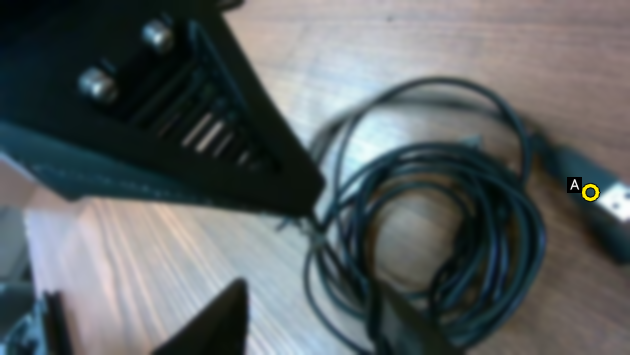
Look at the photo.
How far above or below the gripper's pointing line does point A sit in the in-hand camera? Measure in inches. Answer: Up 0.2 inches.
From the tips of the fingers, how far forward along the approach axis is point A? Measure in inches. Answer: Approx. 2.2 inches.
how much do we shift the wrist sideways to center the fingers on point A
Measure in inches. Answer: Right 4.9 inches.
